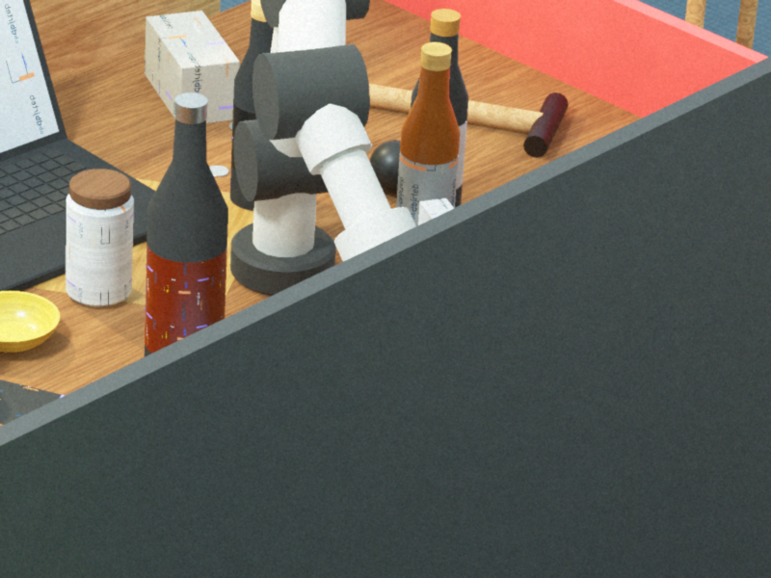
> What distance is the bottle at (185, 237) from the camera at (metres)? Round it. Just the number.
3.2
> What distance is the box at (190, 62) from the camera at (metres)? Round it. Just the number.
3.7
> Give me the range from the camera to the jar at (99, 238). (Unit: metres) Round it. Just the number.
3.4
